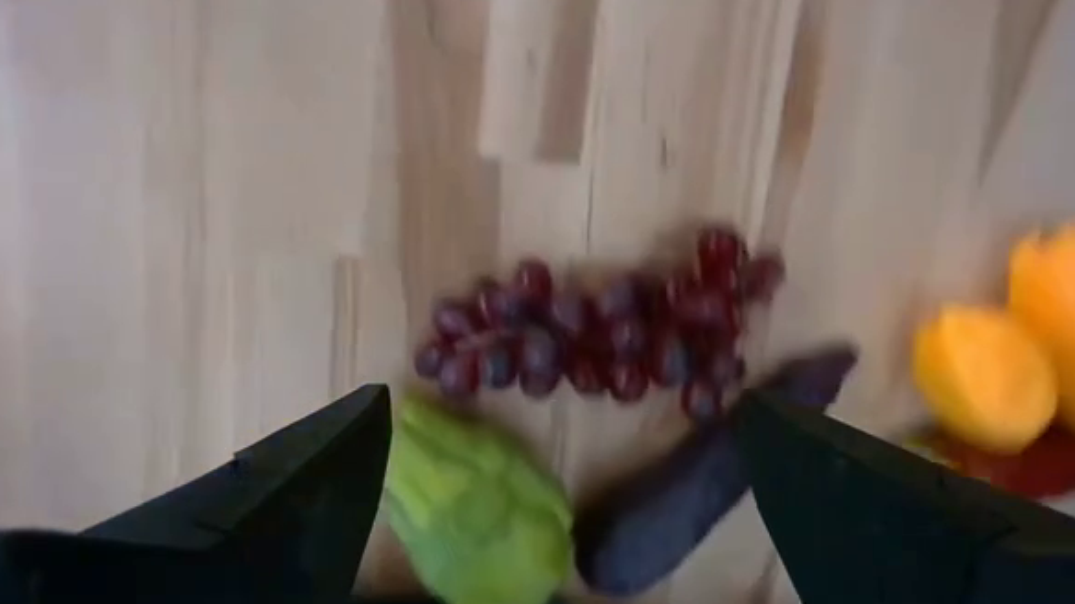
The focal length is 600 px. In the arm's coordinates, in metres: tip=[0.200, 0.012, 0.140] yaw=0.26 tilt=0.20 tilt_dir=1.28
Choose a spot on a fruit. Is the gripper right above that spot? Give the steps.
Fruit: at (983, 371)
Where the gripper would land: (513, 301)
Offset right in the picture ≈ 0.203 m
Offset up in the picture ≈ -0.032 m
Picture right, in the arm's axes = (cos(yaw), sin(yaw)) = (cos(0.26), sin(0.26)) = (0.966, 0.257)
Picture up, in the arm's axes = (-sin(yaw), cos(yaw)) = (-0.257, 0.966)
Move = offset right * picture right + offset up * picture up = 0.203 * (0.966, 0.257) + (-0.032) * (-0.257, 0.966) = (0.204, 0.021) m
New position = tip + move = (0.200, 0.012) + (0.204, 0.021) = (0.404, 0.033) m
Length of the move = sqrt(0.204^2 + 0.021^2) = 0.205 m
Lined up (within 0.02 m)? 0.205 >= 0.02, so no
